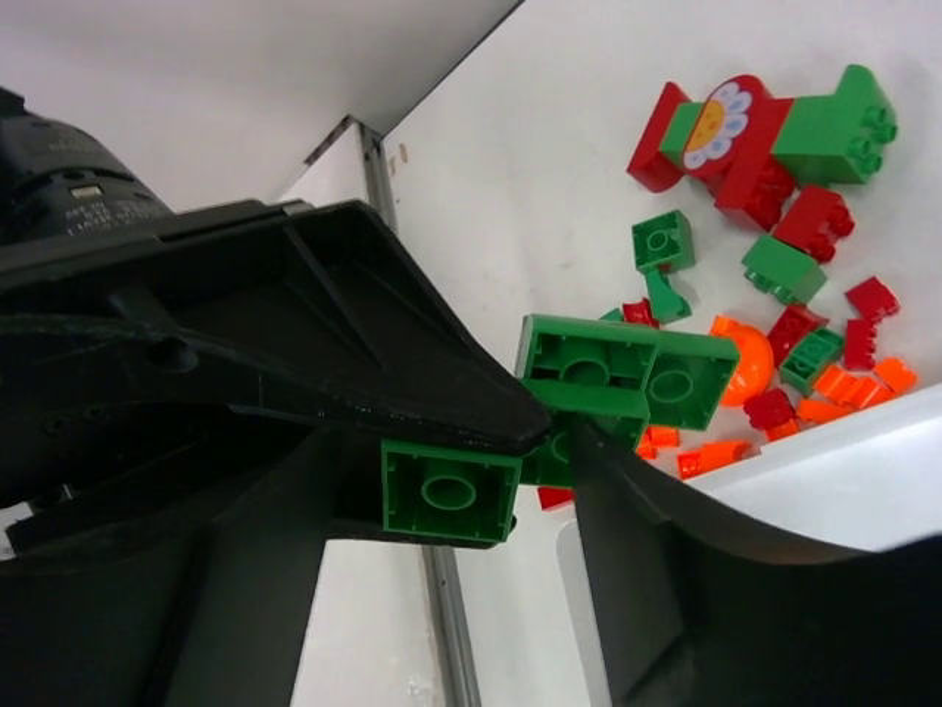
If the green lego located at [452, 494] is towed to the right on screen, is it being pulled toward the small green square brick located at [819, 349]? Yes
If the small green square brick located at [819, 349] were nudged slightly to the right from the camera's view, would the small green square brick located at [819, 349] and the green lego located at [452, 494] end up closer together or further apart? Further apart
